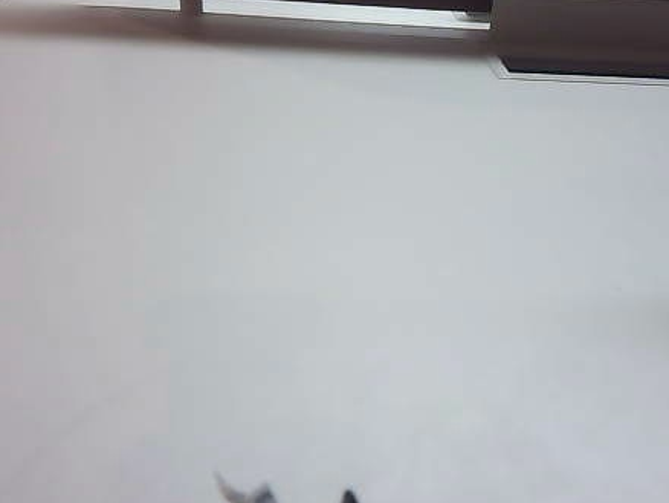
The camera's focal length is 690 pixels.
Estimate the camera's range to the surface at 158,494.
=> around 25.8 cm
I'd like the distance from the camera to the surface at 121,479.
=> around 26.3 cm
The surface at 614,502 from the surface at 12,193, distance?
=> around 36.4 cm
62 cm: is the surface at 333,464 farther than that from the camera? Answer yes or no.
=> no
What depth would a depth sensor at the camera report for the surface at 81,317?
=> around 33.7 cm
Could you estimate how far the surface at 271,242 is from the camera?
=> around 39.5 cm
